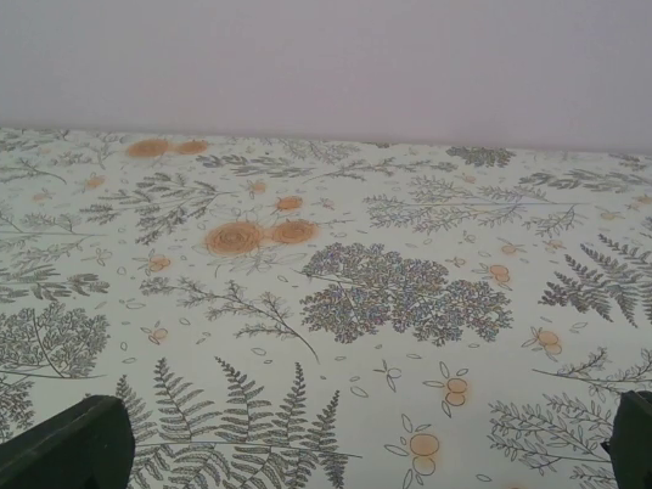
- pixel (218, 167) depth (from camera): 455 millimeters.
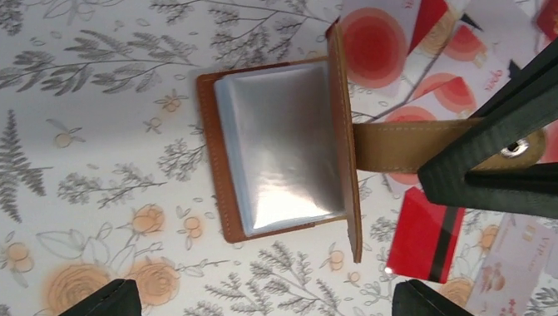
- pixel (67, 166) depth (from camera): 198 millimeters.
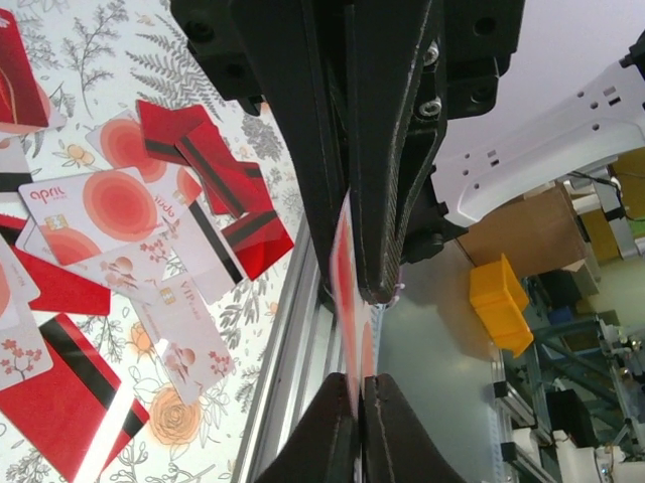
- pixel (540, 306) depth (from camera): 5067 millimeters.
